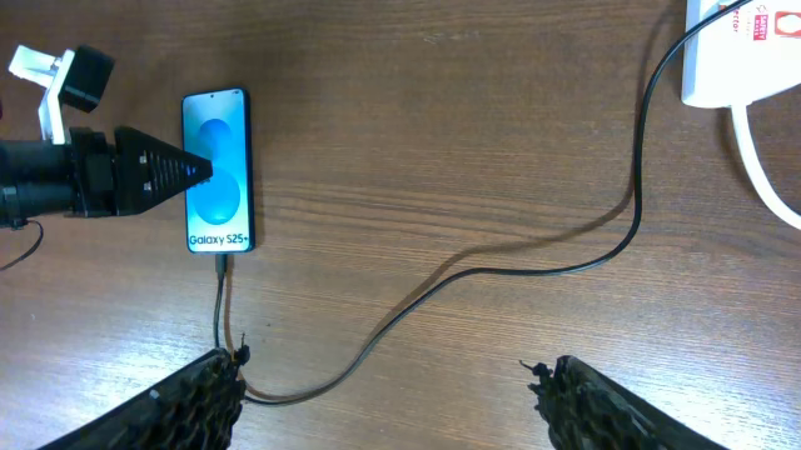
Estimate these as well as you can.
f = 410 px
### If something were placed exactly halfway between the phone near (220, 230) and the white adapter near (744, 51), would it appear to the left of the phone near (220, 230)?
No.

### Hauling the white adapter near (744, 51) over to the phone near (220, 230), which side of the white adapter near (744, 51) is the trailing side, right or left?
Right.

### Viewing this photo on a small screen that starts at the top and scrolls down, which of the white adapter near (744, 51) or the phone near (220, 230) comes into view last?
The phone.

